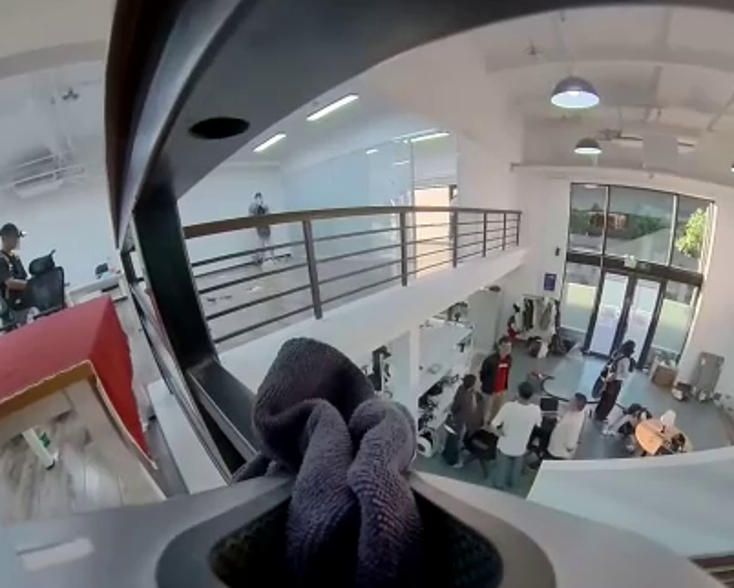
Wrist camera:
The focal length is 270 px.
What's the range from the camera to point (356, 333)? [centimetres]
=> 232.7 cm
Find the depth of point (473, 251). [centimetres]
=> 473.0 cm
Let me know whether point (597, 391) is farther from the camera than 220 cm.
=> yes
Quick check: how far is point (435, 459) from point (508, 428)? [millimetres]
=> 1519 mm
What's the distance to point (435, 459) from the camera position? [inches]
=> 140.9 in
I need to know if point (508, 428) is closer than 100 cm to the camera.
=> no
